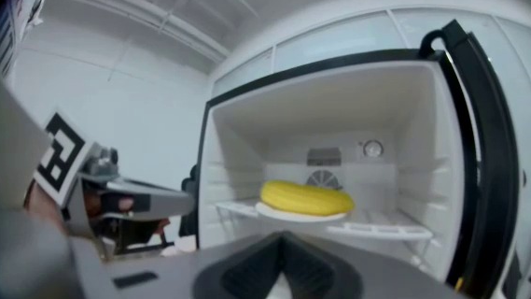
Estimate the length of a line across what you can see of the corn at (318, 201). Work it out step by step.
Real span ≈ 14.1 cm
Endpoints: (261, 192), (352, 207)
Span in pixels = √((352 - 261)² + (207 - 192)²) = 92 px
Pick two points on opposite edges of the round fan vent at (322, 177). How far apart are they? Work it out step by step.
Real span ≈ 6.7 cm
Endpoints: (310, 176), (337, 180)
Span in pixels = √((337 - 310)² + (180 - 176)²) = 27 px
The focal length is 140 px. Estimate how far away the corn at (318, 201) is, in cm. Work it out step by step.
Depth = focal length × real span / span in pixels = 140 × 14.1 / 92 = 21.5 cm
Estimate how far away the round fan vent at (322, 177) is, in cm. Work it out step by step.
Depth = focal length × real span / span in pixels = 140 × 6.7 / 27 = 34.7 cm
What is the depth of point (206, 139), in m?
0.248
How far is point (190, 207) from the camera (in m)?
0.144
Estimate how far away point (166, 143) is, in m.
1.411
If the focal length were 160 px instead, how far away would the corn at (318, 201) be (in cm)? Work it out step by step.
Depth = focal length × real span / span in pixels = 160 × 14.1 / 92 = 24.5 cm
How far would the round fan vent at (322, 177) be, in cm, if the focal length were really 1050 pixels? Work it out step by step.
Depth = focal length × real span / span in pixels = 1050 × 6.7 / 27 = 260.6 cm
